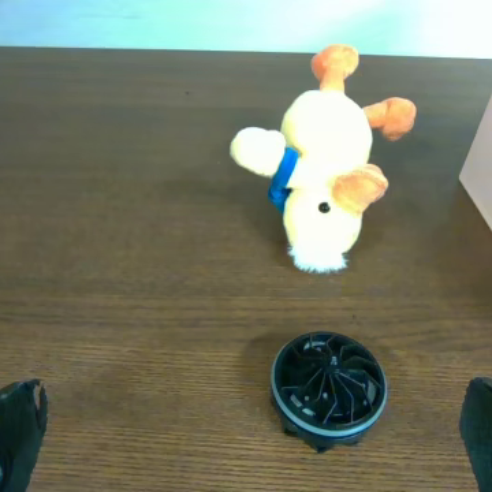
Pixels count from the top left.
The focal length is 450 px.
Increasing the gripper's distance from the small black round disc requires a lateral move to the left.
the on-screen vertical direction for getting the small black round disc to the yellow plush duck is up
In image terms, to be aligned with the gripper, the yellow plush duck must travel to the left.
